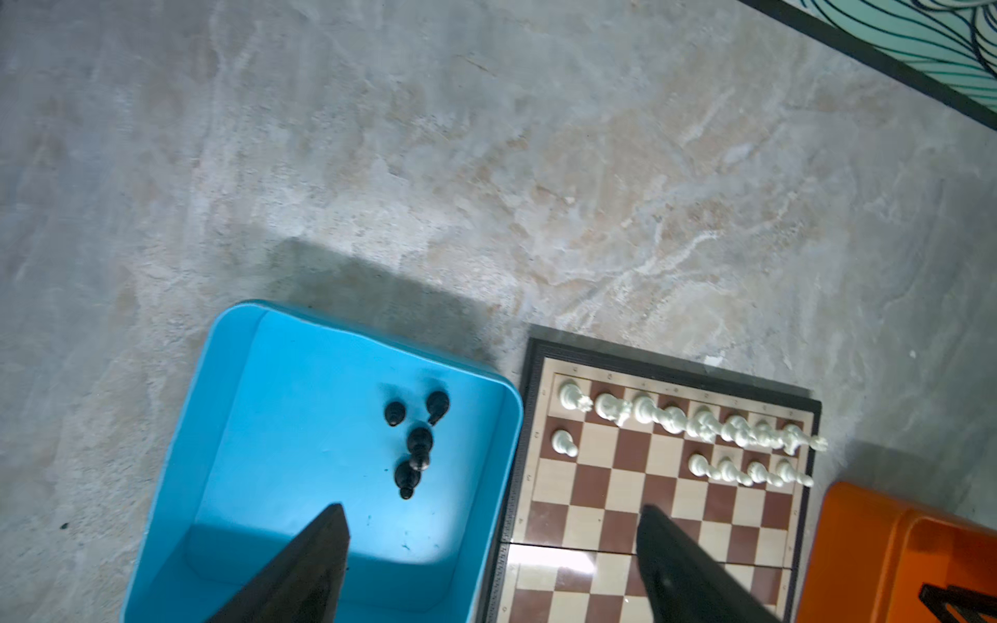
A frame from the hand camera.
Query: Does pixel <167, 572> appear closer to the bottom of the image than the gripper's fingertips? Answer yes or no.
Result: yes
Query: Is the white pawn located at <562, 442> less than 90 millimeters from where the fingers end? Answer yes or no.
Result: no
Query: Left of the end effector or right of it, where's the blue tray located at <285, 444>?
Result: left
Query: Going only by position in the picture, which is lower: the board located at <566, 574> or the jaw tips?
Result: the board located at <566, 574>
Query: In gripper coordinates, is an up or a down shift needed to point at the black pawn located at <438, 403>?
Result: down
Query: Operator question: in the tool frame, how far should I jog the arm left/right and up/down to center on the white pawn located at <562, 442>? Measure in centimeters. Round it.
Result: right by 6 centimeters, down by 11 centimeters
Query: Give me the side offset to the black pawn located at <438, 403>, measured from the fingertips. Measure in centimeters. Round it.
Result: left by 4 centimeters
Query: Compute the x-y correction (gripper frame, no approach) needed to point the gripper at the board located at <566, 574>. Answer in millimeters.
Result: right by 61 millimeters, down by 202 millimeters
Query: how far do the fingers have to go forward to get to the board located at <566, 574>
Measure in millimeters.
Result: 101 millimeters
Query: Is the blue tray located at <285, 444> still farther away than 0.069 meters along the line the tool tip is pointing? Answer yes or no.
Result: yes
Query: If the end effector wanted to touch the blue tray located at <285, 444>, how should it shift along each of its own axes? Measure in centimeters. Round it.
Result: left by 14 centimeters, down by 10 centimeters, forward by 12 centimeters
